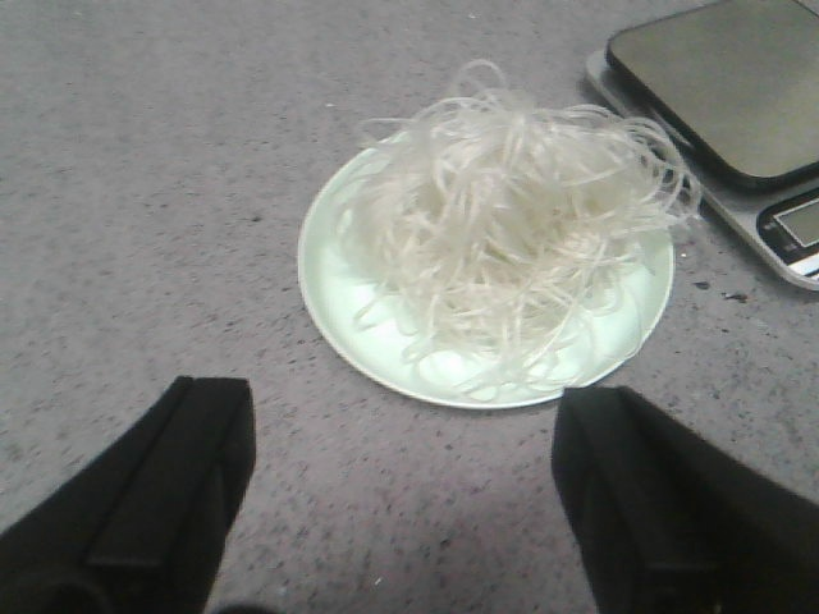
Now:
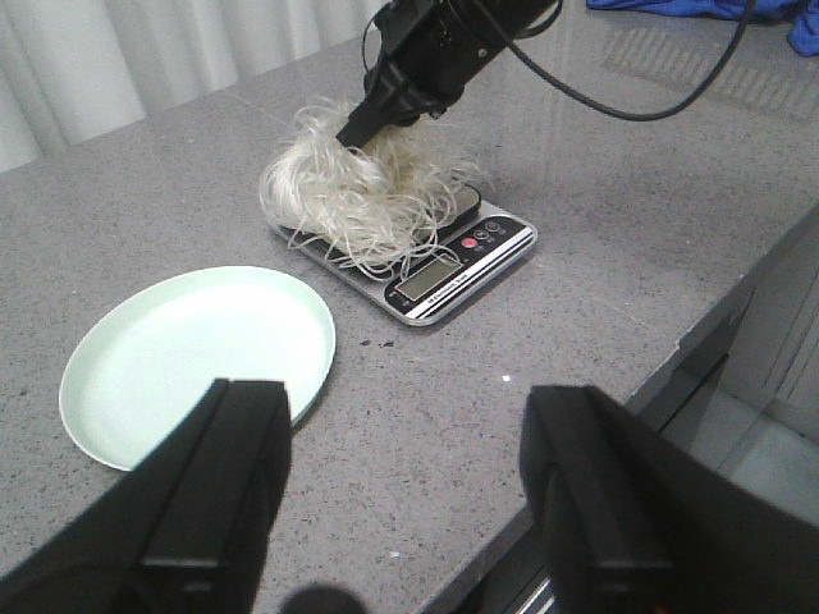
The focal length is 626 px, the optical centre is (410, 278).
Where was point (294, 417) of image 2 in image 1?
[598, 374]
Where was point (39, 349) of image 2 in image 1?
[280, 169]
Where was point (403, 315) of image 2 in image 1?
[785, 264]
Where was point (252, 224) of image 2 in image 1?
[557, 68]
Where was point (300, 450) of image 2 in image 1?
hidden
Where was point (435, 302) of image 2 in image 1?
out of view
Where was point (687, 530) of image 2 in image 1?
on the gripper
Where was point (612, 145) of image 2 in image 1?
out of view
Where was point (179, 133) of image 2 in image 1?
out of view
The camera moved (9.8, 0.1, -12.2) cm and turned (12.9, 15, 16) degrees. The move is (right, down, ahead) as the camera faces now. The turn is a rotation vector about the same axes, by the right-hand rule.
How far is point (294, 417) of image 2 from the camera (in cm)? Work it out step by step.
In image 1: (598, 374)
Lens distortion: small
With the camera's turn undone = (598, 374) rotated by (-12.9, -15, -16) degrees = (474, 482)
Parallax in x = 474 - 294 = 180 px
Pixels from centre = 474 - 410 = 64 px
Depth = (focal length * move right - pixels from centre * move ahead) / parallax = (626 * 9.8 - 64 * (-12.2)) / 180 = (6134.8 - (-780.8)) / 180 = 6915.6 / 180 = 38.4 cm
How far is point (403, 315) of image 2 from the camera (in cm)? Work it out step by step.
In image 1: (785, 264)
Lens distortion: small
With the camera's turn undone = (785, 264) rotated by (-12.9, -15, -16) degrees = (593, 328)
Parallax in x = 593 - 403 = 190 px
Pixels from centre = 593 - 410 = 183 px
Depth = (focal length * move right - pixels from centre * move ahead) / parallax = (626 * 9.8 - 183 * (-12.2)) / 190 = (6134.8 - (-2232.6)) / 190 = 8367.4 / 190 = 44.0 cm
